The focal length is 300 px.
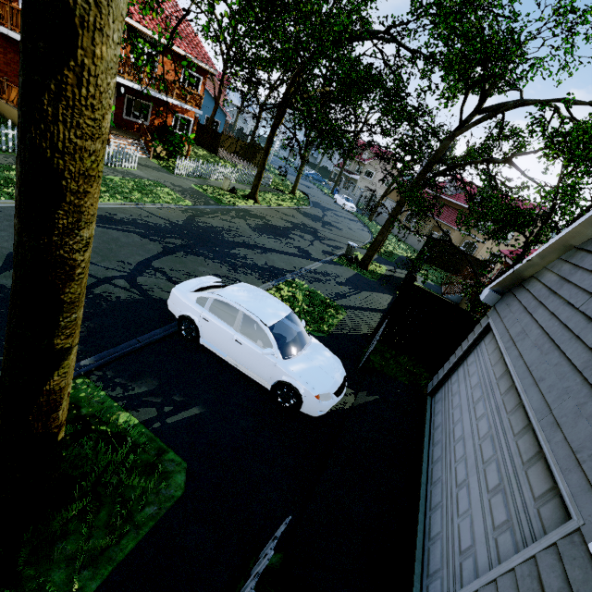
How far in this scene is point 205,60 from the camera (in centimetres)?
2195

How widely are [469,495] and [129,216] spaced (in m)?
12.8

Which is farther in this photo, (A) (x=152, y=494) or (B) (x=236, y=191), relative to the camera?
(B) (x=236, y=191)

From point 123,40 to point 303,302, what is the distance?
8729mm

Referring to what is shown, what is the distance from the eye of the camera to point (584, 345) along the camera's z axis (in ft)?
11.6

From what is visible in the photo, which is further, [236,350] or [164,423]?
[236,350]

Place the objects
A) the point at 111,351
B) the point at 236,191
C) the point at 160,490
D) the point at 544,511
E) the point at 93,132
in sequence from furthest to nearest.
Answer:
the point at 236,191, the point at 111,351, the point at 160,490, the point at 544,511, the point at 93,132

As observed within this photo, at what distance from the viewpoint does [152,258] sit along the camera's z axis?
9477 mm

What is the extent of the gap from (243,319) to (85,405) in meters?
3.12

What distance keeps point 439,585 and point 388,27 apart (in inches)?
796

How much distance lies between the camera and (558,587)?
2252 mm

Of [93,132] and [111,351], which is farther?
[111,351]

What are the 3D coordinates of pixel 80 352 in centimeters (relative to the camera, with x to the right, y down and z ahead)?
(-411, 108, 563)

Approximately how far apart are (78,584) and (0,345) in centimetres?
407

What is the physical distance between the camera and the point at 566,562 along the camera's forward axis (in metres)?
2.29

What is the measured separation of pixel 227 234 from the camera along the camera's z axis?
13938 mm

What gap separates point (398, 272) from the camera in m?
20.5

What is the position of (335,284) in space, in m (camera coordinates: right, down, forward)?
(1.84, -0.54, 13.82)

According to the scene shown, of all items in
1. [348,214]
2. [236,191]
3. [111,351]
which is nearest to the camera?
[111,351]

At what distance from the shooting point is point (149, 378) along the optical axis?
5.68 m

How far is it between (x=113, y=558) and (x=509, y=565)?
4.16m

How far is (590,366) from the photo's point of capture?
325 cm

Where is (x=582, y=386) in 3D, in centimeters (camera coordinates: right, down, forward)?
(310, 98, 321)
